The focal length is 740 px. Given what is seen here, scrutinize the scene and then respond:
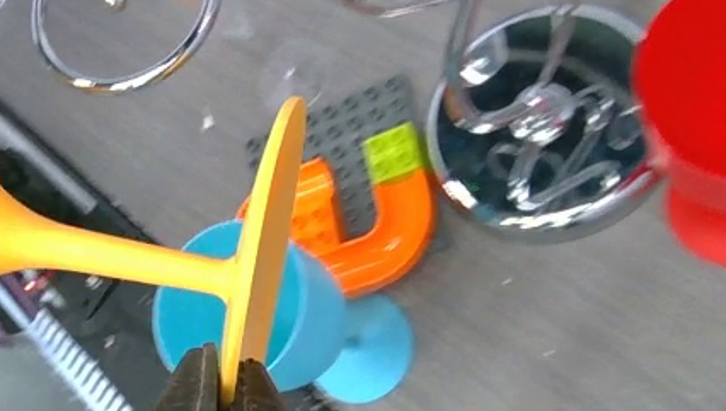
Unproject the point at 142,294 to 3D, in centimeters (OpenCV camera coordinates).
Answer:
(-17.5, 6.9, 56.3)

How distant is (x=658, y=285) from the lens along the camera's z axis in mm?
436

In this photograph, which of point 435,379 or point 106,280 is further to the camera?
point 106,280

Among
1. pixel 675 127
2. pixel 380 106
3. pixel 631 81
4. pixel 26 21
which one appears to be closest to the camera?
pixel 675 127

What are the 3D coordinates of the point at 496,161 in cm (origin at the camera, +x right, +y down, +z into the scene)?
(7.8, -2.6, 47.2)

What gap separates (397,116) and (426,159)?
39 mm

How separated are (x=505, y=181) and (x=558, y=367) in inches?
4.48

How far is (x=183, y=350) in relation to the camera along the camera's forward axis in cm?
35.5

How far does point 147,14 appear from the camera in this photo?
0.654m

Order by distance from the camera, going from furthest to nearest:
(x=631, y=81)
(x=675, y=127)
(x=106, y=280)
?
(x=106, y=280) → (x=631, y=81) → (x=675, y=127)

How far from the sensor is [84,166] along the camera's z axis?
0.635 meters

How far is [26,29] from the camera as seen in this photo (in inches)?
28.19

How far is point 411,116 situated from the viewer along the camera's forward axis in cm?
51.6

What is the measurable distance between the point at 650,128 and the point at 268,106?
0.330 m

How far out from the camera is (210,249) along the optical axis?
365 mm

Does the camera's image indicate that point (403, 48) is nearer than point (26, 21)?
Yes

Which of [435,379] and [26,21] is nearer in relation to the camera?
[435,379]

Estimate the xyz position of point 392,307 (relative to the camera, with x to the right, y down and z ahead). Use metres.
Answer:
(0.018, 0.067, 0.487)

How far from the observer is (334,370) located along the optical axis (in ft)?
1.584

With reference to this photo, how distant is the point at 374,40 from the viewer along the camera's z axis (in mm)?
554

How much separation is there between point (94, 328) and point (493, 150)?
339 millimetres

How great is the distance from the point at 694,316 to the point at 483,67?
19.2 cm

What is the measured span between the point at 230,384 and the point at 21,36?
2.319ft
